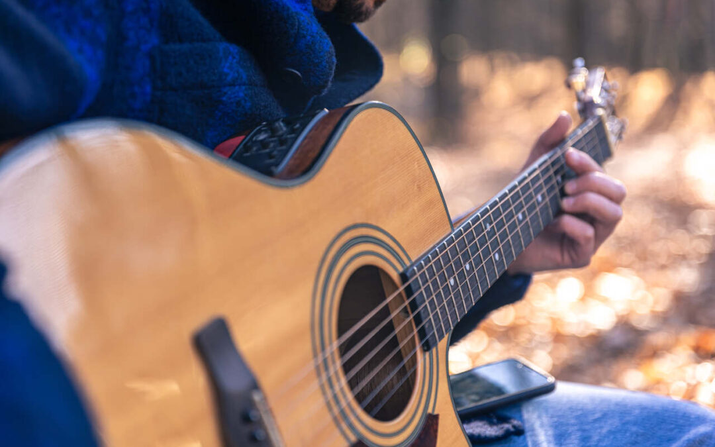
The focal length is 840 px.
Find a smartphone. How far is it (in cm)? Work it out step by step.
Position in the image: (498, 385)
Endpoints: (452, 394), (552, 375)
Span in pixels = √((552 − 452)² + (394 − 375)²) = 102 px
True span ≈ 10.0 cm
Depth = focal length × true span ÷ span in pixels = 840 × 10.0 ÷ 102 = 82.4 cm
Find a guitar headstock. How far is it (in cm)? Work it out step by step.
Position in the image: (596, 97)
Endpoints: (573, 59), (621, 139)
Span in pixels = √((621 − 573)² + (139 − 59)²) = 93 px
True span ≈ 11.1 cm
Depth = focal length × true span ÷ span in pixels = 840 × 11.1 ÷ 93 = 100.3 cm
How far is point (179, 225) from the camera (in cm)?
52.6
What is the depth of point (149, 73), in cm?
63.1
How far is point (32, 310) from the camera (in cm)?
47.6
